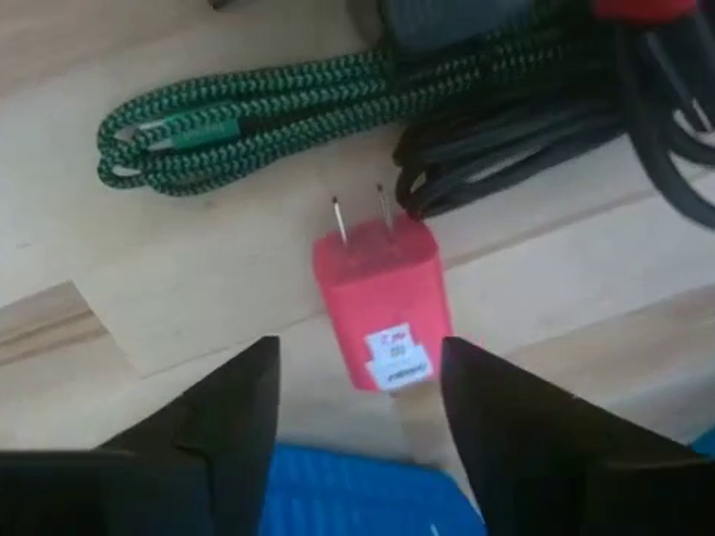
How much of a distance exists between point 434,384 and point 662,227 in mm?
94

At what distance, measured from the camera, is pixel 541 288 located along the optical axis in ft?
0.57

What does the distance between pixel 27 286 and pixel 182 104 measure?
81 mm

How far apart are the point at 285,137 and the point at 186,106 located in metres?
0.03

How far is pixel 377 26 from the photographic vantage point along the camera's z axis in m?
0.13

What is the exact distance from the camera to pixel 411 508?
173mm

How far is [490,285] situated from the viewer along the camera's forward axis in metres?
0.17

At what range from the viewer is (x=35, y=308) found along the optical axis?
0.15 metres

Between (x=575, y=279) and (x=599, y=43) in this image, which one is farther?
(x=575, y=279)

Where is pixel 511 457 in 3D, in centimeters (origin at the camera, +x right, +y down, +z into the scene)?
(2.4, 3.0, 7.8)

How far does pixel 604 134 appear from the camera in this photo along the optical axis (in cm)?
12.6

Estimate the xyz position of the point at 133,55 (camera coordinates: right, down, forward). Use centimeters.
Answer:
(-5.8, -5.5, 12.0)

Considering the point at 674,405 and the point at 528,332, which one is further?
the point at 674,405

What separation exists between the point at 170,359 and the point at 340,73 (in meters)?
0.11

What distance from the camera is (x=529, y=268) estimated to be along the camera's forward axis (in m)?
0.17

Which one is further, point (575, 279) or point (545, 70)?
point (575, 279)

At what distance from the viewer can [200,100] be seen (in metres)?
0.12

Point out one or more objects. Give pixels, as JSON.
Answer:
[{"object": "coiled green-and-black braided cord", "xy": [270, 115]}]
